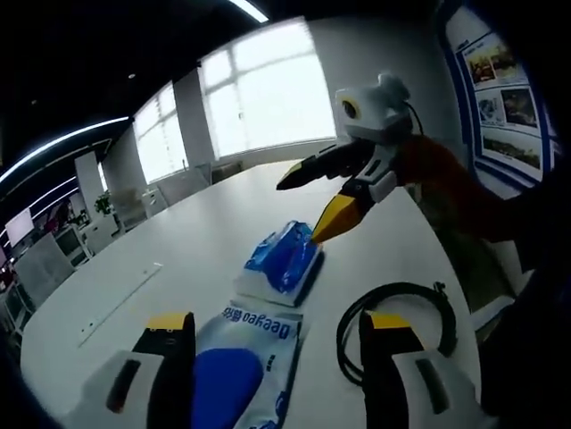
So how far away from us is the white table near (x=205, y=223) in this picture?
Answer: 22.7 inches.
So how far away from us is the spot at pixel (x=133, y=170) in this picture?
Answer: 132.4 inches.
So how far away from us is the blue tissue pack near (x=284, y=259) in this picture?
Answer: 10.0 inches.
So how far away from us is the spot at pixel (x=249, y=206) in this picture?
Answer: 25.5 inches.
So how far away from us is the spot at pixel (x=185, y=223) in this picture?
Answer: 24.6 inches.
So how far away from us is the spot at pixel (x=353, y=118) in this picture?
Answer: 6.7 inches.
